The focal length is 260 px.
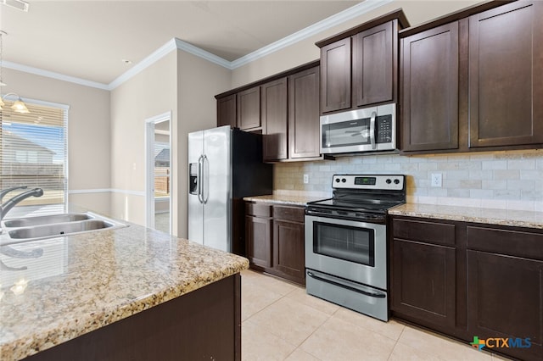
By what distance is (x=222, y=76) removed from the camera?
4242 millimetres

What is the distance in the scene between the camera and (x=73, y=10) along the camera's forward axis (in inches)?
118

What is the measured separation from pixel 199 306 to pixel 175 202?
306 cm

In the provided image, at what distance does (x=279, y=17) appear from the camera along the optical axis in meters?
3.11

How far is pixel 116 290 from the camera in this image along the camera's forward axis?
666mm

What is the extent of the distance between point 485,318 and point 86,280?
7.53 feet

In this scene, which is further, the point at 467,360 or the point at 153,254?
the point at 467,360

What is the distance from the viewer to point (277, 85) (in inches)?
130

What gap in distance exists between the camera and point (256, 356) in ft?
5.82

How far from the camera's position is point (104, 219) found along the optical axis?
1770mm

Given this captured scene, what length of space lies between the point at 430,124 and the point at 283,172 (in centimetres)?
189

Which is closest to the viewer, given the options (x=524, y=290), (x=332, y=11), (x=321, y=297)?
(x=524, y=290)

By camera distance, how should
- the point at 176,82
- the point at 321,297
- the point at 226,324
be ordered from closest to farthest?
the point at 226,324 < the point at 321,297 < the point at 176,82

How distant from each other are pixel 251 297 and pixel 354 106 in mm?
2125

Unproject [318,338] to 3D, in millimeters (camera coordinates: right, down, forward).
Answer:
(348, 1170, 1951)

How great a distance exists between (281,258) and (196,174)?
1578 millimetres

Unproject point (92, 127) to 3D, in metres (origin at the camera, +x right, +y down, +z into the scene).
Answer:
(-3.51, -1.04, 5.19)

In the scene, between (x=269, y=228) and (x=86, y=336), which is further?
(x=269, y=228)

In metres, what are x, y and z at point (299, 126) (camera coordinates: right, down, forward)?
(0.33, -0.64, 3.12)

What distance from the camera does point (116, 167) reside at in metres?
5.17

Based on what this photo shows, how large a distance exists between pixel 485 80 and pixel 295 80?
1.80m

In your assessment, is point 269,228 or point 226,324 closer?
point 226,324

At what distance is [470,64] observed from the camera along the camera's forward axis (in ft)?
6.73
